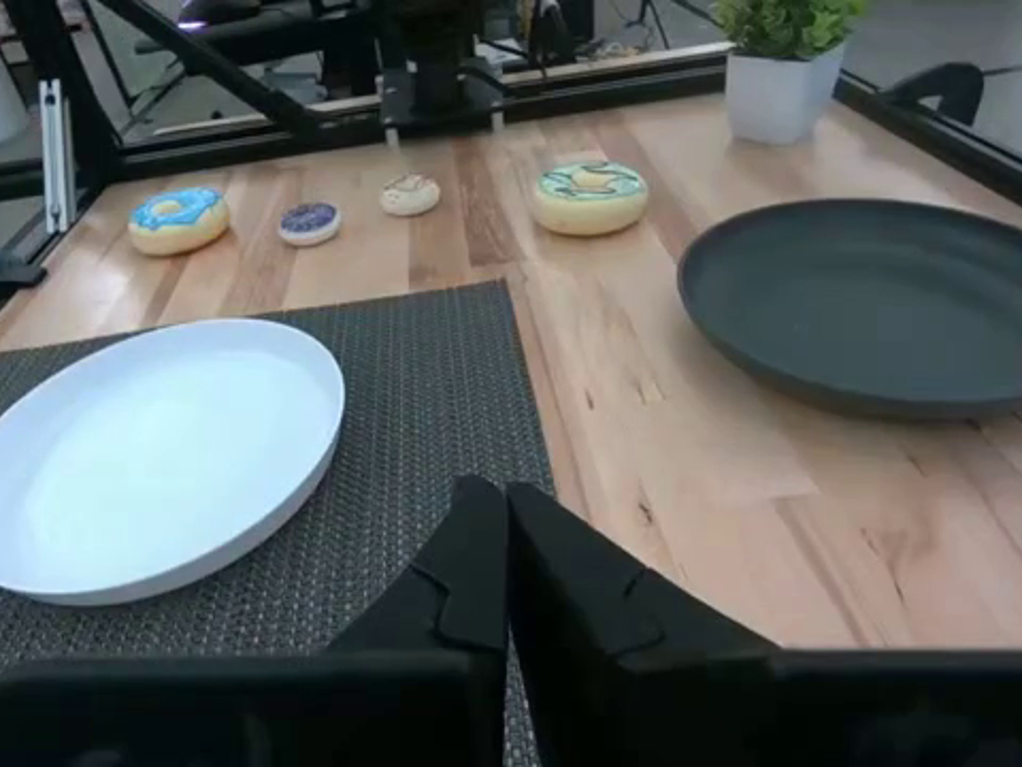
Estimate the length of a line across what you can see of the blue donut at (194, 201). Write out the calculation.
Real span ≈ 7.1 cm
Edge pixels: (132, 213), (218, 202)
Span in pixels = sqrt((218 - 132)^2 + (213 - 202)^2) = 87 px
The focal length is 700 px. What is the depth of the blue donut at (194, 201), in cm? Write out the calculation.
Depth = focal length * real span / span in pixels = 700 * 7.1 / 87 = 57.1 cm
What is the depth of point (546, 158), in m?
0.62
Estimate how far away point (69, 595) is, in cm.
26.8
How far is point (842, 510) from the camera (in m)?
0.28
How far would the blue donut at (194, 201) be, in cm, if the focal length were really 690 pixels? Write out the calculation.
Depth = focal length * real span / span in pixels = 690 * 7.1 / 87 = 56.3 cm
